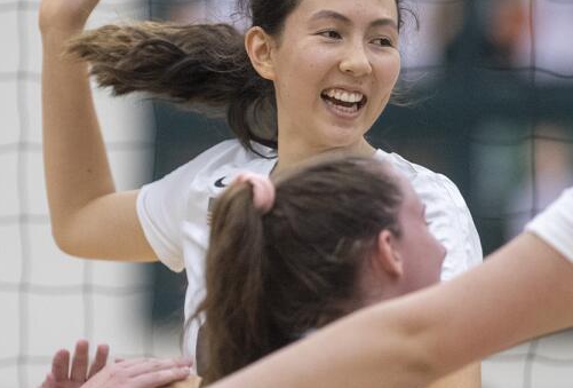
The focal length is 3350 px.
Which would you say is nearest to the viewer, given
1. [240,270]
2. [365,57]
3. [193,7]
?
[240,270]

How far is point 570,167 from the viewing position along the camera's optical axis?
44.3 ft

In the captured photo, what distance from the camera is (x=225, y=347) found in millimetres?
4164

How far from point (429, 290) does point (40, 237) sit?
464 inches

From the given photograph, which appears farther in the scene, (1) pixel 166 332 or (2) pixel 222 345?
(1) pixel 166 332

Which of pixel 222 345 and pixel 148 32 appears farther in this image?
pixel 148 32

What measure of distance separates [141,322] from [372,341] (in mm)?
11120

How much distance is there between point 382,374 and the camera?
11.9 ft

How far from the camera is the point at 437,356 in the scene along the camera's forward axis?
3.62 meters

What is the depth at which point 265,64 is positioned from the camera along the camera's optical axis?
5823 millimetres

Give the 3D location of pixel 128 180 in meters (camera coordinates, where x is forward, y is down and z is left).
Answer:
(14.92, -0.06, 0.70)

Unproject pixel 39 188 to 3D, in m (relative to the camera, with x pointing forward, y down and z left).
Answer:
(15.30, -0.03, 1.13)

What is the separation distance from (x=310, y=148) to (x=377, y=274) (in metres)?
1.46

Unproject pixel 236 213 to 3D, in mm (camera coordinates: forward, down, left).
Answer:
(4129, 24, 62)

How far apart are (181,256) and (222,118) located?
0.73m

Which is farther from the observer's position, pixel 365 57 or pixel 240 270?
pixel 365 57

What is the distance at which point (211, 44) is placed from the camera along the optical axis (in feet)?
19.9

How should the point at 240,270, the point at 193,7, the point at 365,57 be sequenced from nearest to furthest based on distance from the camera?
the point at 240,270 → the point at 365,57 → the point at 193,7

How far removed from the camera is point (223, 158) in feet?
19.1

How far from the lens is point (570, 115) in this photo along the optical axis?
523 inches

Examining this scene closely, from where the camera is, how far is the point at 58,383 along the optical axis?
5484 millimetres

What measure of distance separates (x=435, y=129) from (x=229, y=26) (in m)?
7.06

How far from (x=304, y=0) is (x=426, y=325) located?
6.99 ft
